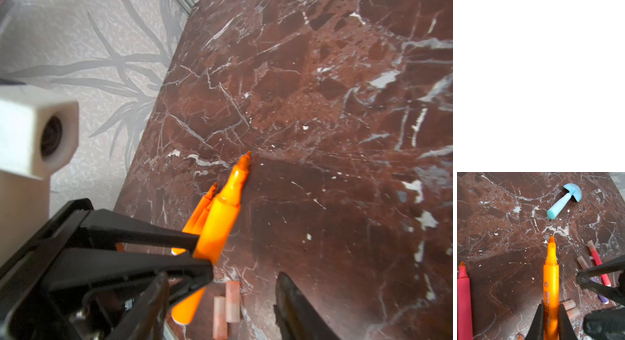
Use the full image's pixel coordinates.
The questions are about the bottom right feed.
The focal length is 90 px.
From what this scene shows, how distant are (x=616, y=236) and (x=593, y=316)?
39.4 cm

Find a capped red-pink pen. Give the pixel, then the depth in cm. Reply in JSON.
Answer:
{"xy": [596, 257], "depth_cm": 25.8}

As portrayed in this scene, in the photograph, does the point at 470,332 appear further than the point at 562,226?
No

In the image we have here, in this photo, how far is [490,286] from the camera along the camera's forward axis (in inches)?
6.95

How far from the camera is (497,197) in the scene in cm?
22.9

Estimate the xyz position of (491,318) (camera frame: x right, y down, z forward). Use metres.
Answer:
(-0.079, 0.095, 0.164)

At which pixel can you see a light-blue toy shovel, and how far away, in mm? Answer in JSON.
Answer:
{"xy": [563, 201], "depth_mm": 260}

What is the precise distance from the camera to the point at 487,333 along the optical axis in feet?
0.52

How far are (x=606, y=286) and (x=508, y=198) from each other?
0.868 ft

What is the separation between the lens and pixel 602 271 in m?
0.10

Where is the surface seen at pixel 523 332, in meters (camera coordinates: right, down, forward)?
(-0.030, 0.125, 0.171)

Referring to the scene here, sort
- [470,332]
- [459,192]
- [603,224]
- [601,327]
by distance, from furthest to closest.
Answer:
1. [603,224]
2. [459,192]
3. [470,332]
4. [601,327]

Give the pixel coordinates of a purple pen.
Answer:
(601,297)

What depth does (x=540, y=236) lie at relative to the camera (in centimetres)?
23.5

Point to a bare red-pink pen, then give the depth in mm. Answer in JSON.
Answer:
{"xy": [463, 295], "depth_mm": 154}

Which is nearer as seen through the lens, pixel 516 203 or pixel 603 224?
pixel 516 203

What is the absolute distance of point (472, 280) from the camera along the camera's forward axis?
0.17 meters

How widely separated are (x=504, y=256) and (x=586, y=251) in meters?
0.22

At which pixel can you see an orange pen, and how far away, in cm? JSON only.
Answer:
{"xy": [551, 281], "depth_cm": 8.4}

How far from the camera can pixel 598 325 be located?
5.9cm

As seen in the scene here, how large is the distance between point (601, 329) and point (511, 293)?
15.6 centimetres

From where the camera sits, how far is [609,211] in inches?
14.47
